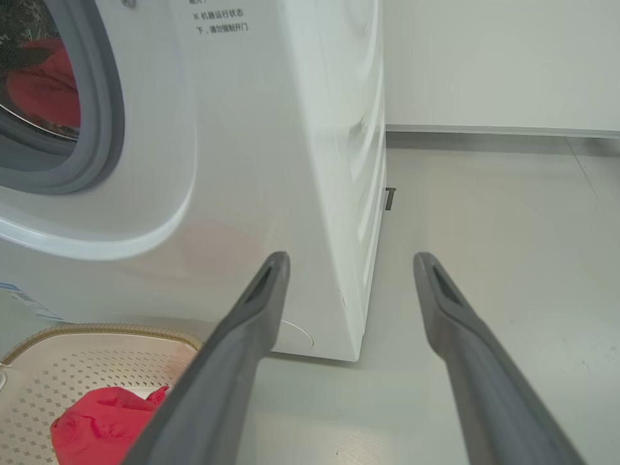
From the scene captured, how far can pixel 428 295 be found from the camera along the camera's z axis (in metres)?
0.086

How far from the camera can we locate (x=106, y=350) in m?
0.414

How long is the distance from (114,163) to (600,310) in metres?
0.642

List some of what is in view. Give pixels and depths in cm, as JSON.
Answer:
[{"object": "washer", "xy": [286, 129], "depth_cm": 19.0}]

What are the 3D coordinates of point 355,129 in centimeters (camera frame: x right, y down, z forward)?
(4.6, -10.4, 31.7)

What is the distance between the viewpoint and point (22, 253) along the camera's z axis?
1.321 feet

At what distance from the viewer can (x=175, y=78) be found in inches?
7.93

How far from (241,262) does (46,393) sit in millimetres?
332

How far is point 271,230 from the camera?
260 millimetres

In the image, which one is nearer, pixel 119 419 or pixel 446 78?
pixel 119 419

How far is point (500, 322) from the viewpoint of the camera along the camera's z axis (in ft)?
1.481

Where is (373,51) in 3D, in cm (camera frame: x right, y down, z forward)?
(8.2, -23.5, 40.3)

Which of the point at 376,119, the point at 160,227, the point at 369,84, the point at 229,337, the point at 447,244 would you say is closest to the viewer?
the point at 229,337

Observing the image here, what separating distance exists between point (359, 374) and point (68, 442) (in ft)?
1.071

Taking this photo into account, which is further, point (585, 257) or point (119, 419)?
point (585, 257)

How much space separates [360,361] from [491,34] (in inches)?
25.20

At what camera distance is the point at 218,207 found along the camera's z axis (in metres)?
0.255

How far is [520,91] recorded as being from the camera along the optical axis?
2.058ft
